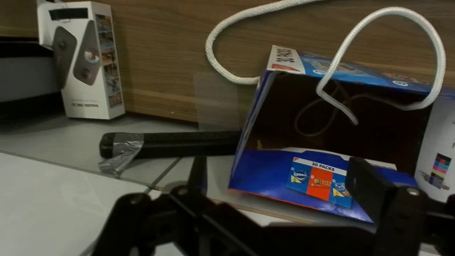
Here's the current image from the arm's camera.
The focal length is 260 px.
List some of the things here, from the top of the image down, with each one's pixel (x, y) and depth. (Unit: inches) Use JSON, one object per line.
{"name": "white camera box", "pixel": [80, 36], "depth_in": 20.4}
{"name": "black power strip", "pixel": [166, 144], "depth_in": 17.8}

